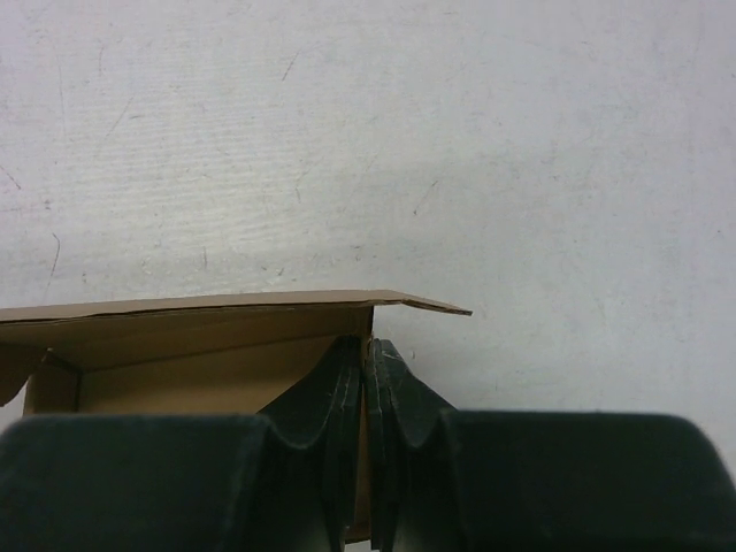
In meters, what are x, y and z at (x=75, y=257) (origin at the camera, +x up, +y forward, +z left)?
(0.008, 0.206, 0.134)

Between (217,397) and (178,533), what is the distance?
0.581ft

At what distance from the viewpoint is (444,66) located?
0.242 metres

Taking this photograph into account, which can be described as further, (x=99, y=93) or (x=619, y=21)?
(x=619, y=21)

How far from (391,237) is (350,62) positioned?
99 mm

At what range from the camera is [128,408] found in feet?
0.620

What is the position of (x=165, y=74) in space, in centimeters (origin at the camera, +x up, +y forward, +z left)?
(10.3, 23.1, 10.3)

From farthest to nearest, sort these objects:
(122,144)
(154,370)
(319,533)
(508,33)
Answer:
(508,33)
(122,144)
(154,370)
(319,533)

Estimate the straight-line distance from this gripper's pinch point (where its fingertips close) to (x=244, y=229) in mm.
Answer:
94

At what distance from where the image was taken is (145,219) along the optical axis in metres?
0.213

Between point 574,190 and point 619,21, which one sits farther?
point 619,21

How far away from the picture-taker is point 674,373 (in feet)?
0.694

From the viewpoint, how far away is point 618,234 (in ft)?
0.742

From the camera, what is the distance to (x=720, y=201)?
23.4cm

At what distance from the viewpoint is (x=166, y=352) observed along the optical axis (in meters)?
0.194

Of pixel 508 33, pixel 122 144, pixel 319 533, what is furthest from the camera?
pixel 508 33

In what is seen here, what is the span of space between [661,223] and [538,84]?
0.097 m

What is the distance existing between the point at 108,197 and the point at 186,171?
3.8 cm

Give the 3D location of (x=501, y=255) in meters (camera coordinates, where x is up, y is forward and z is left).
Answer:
(0.009, 0.220, -0.066)

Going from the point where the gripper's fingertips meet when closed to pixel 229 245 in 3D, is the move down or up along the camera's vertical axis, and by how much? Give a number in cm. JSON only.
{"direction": "up", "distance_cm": 3.2}

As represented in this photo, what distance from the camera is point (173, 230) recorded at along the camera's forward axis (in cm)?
21.2

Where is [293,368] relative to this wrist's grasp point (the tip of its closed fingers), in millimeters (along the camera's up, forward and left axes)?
(-22, 48, 28)

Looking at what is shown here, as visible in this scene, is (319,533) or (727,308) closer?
(319,533)

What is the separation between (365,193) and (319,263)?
1.65 inches

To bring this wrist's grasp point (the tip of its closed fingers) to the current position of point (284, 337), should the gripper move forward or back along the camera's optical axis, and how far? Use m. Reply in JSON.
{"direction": "forward", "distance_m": 0.050}

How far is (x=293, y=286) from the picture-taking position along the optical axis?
21.0 centimetres

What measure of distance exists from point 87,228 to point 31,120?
0.214 feet
